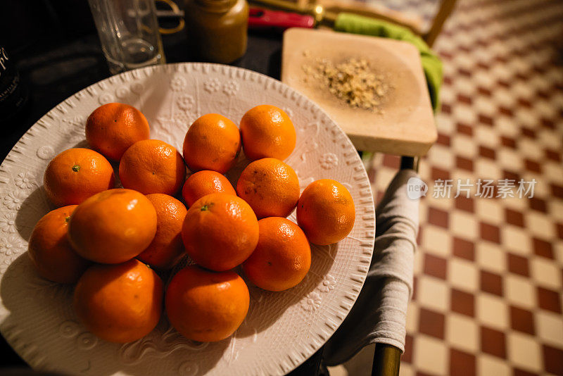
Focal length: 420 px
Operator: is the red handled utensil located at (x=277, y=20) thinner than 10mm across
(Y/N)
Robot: N
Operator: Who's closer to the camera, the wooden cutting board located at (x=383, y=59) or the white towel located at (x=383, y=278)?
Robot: the white towel
